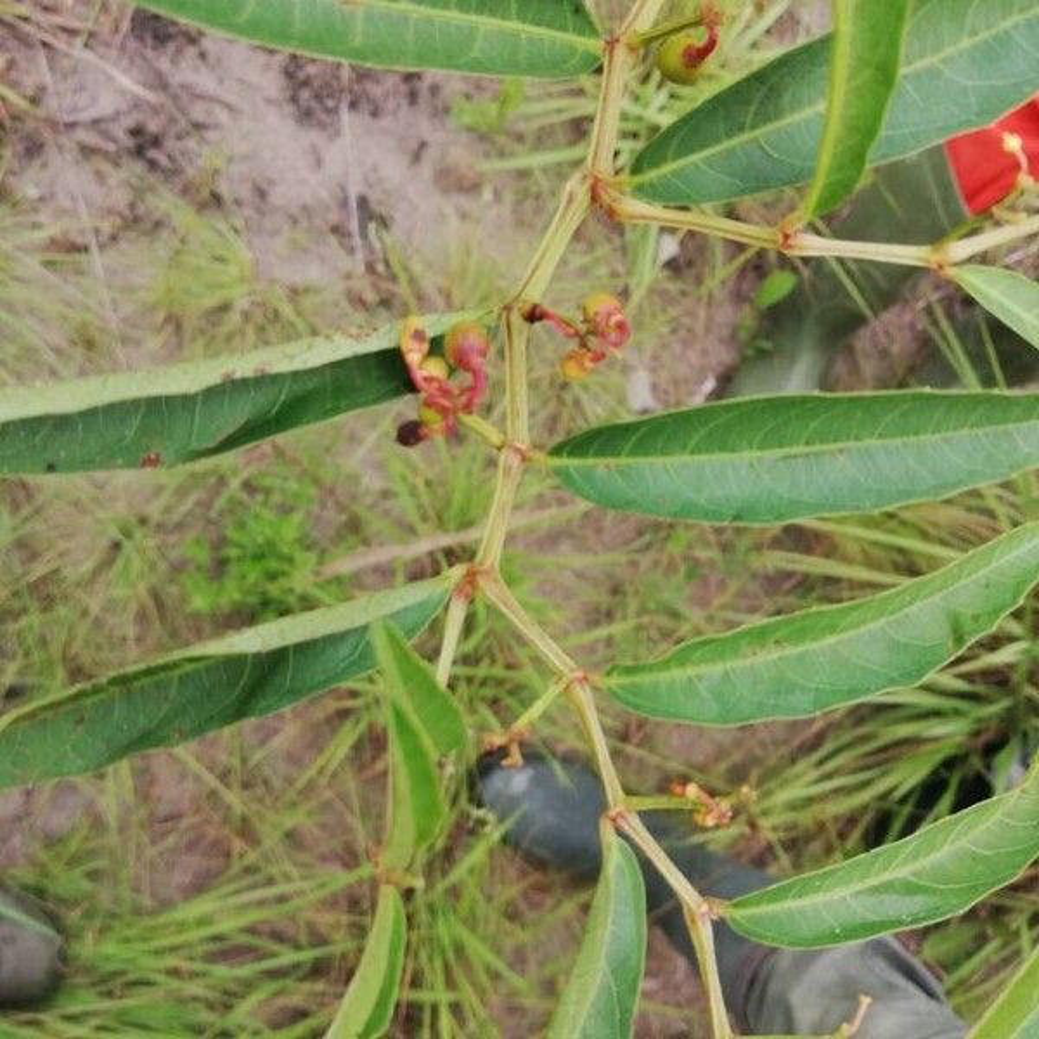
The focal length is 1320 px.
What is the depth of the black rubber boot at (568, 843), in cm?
63.7
